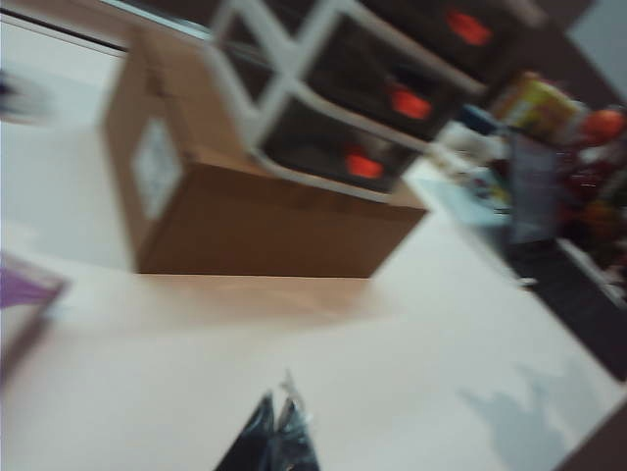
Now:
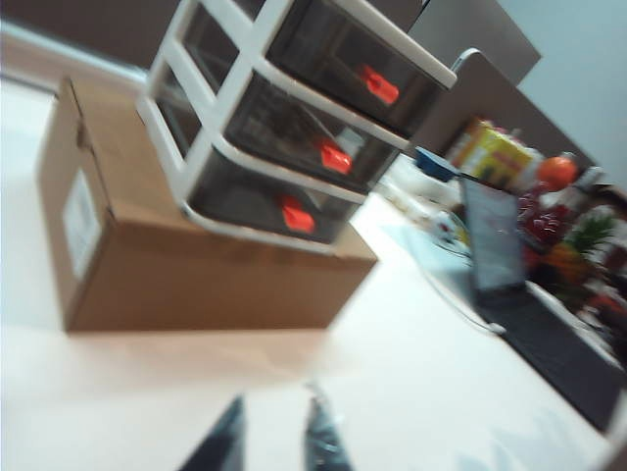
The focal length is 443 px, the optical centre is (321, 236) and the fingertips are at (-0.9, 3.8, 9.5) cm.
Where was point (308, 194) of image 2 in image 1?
[373, 142]
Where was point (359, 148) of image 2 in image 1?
[430, 93]
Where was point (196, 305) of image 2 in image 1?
[257, 250]
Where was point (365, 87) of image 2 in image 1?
[449, 27]
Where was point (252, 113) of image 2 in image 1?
[330, 56]
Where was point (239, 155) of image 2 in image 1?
[315, 100]
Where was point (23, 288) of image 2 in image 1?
[96, 230]
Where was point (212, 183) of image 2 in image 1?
[284, 128]
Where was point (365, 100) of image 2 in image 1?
[448, 41]
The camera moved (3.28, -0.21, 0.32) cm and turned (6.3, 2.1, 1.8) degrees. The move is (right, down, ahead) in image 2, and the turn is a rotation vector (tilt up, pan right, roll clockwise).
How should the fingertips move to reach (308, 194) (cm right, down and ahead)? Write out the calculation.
Same point in image 1: (373, 142)
Lens distortion: small
With the camera's turn undone = (373, 142) rotated by (-6.3, -2.1, -1.8) degrees = (354, 191)
Parallax in x = 354 − 308 = 46 px
Pixels from centre = 354 − 321 = 33 px
Depth = (focal length × move right − pixels from centre × move ahead) / parallax = (443 × 3.28 − 33 × 0.32) / 46 = (1453.04 − 10.56) / 46 = 1442.48 / 46 = 31.4 cm
Right of the camera = (x − centre x) × depth / focal length = (308 − 321) × 31.4 / 443 = -0.9 cm
Down from the camera = (y − centre y) × depth / focal length = (194 − 236) × 31.4 / 443 = -3.0 cm
Offset = (right, down, depth) − fingertips = (-0.9, -3.0, 31.4) − (-0.9, 3.8, 9.5) = (0.0, -6.8, 21.9) cm
Between the fingers? no
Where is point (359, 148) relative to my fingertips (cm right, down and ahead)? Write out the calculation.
Same point in image 1: (430, 93)
Lens distortion: small
With the camera's turn undone = (430, 93) rotated by (-6.3, -2.1, -1.8) degrees = (406, 143)
Parallax in x = 406 − 359 = 47 px
Pixels from centre = 406 − 321 = 85 px
Depth = (focal length × move right − pixels from centre × move ahead) / parallax = (443 × 3.28 − 85 × 0.32) / 47 = (1453.04 − 27.2) / 47 = 1425.84 / 47 = 30.3 cm
Right of the camera = (x − centre x) × depth / focal length = (359 − 321) × 30.3 / 443 = 2.6 cm
Down from the camera = (y − centre y) × depth / focal length = (148 − 236) × 30.3 / 443 = -6.0 cm
Offset = (right, down, depth) − fingertips = (2.6, -6.0, 30.3) − (-0.9, 3.8, 9.5) = (3.5, -9.8, 20.8) cm
Between the fingers? no
